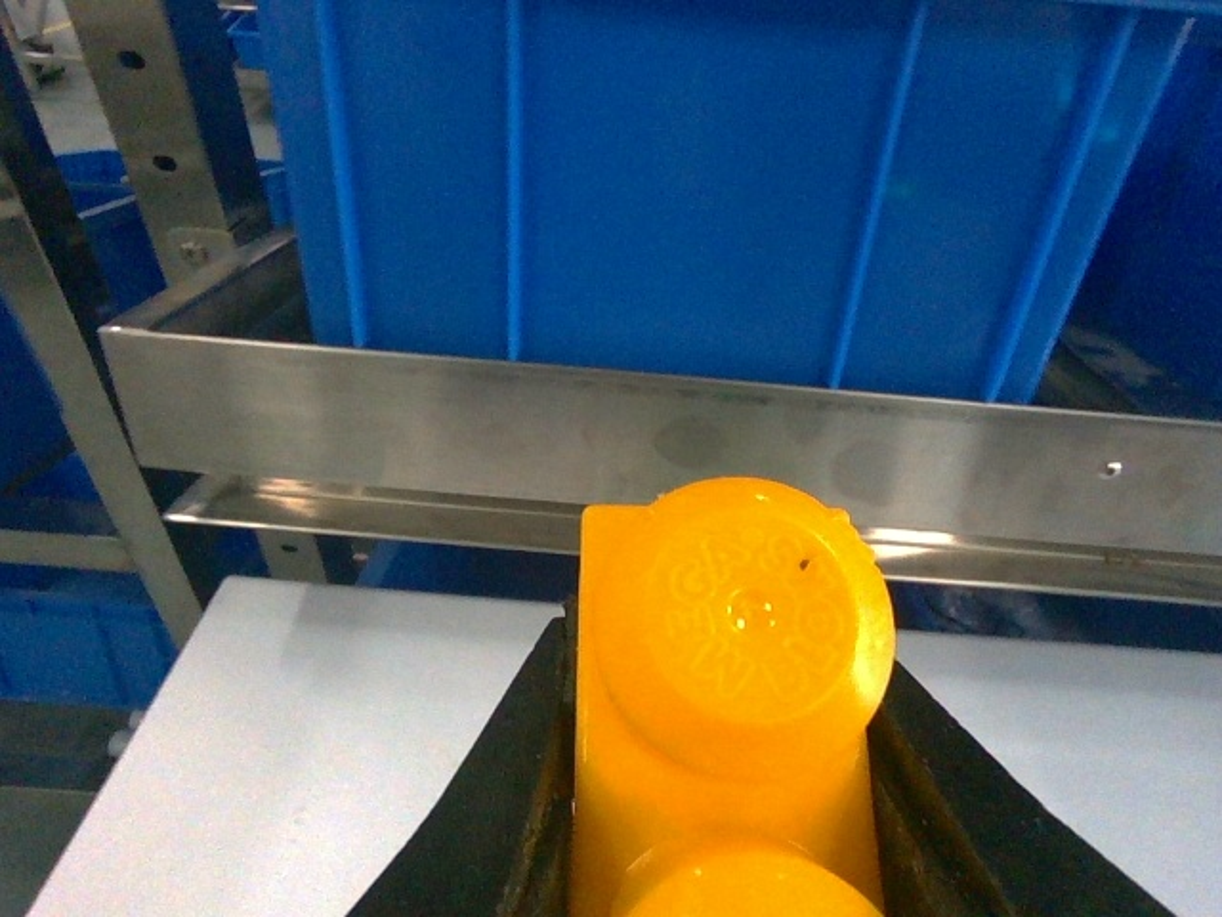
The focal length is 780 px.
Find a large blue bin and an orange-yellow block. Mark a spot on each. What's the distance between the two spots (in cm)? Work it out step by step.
Large blue bin: pixel (808, 191), depth ≈ 28.3 cm
Orange-yellow block: pixel (736, 629), depth ≈ 6.9 cm
Offset in the image plane ≈ 13.1 cm
Depth offset = 28.3 - 6.9 = 21.4 cm
Distance = √(offset in the image plane² + depth offset²) = √(13.1² + 21.4²) = 25.1 cm
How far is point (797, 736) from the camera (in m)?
0.07
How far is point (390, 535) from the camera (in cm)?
37.4
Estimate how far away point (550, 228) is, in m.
0.30
